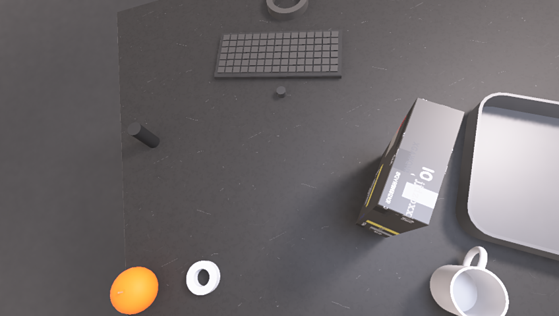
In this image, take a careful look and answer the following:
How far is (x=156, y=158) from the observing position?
2.150ft

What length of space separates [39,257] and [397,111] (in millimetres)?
1913

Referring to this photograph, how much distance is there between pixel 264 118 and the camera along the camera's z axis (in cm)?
65.2

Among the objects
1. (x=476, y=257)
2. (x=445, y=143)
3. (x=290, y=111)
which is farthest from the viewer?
(x=290, y=111)

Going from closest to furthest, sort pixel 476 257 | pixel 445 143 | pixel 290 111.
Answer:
pixel 445 143, pixel 476 257, pixel 290 111

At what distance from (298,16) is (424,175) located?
558 mm

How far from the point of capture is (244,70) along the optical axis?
68.2 centimetres

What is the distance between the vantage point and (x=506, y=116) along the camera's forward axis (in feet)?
1.897

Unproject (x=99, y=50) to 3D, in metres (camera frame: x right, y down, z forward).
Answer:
(-1.240, -0.741, 1.984)

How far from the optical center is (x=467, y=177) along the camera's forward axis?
52.0cm

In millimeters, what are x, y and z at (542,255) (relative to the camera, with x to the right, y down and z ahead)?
(448, 167, 491)

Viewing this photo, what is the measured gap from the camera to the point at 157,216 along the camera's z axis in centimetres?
61.0

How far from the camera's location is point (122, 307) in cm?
49.6

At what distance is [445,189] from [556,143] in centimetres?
22.8

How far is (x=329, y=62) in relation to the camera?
66.1cm

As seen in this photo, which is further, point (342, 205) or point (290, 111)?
point (290, 111)

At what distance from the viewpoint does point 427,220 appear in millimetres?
326

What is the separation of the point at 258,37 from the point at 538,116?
616 mm

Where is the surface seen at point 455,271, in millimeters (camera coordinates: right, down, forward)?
(268, 173, 438)

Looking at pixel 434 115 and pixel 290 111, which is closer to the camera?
pixel 434 115

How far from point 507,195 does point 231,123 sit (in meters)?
0.564

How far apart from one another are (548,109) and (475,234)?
28.6 cm
